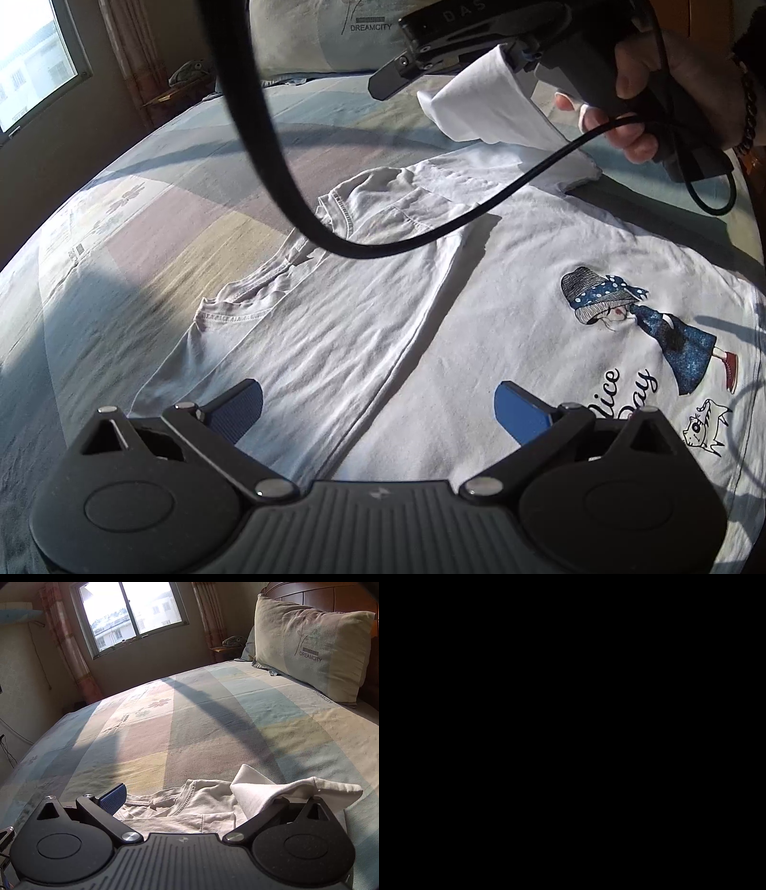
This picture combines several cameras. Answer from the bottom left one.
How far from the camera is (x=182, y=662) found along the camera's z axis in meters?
2.10

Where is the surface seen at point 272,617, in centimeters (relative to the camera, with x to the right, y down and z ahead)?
(39.6, -56.5, 56.2)

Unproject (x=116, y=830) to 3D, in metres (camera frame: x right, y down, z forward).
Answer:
(-0.026, 0.034, 0.060)

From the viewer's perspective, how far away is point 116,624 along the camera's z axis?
1905 millimetres

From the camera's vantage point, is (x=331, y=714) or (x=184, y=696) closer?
(x=331, y=714)

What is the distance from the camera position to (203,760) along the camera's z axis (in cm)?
39.4

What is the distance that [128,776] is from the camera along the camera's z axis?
1.421ft

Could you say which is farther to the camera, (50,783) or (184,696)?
(184,696)

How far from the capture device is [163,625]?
196.5 centimetres

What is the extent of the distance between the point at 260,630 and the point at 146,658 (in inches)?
68.55

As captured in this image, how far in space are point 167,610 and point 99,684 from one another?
4.564ft

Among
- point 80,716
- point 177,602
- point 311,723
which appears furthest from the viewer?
point 177,602

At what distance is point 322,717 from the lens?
37.7cm

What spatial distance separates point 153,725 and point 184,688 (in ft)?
1.28

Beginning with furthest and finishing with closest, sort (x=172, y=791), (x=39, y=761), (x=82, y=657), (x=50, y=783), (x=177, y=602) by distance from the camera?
(x=82, y=657) > (x=177, y=602) > (x=39, y=761) > (x=50, y=783) > (x=172, y=791)

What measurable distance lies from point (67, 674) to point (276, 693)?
2661 millimetres

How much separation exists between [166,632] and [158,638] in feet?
0.43

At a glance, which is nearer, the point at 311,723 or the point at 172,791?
the point at 172,791

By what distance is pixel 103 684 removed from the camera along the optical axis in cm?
222.3

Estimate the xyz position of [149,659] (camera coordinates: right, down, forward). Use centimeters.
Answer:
(-43.6, -111.1, 208.2)

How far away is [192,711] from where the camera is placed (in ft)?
2.04

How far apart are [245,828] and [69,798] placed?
0.50m

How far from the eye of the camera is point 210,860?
4.6cm
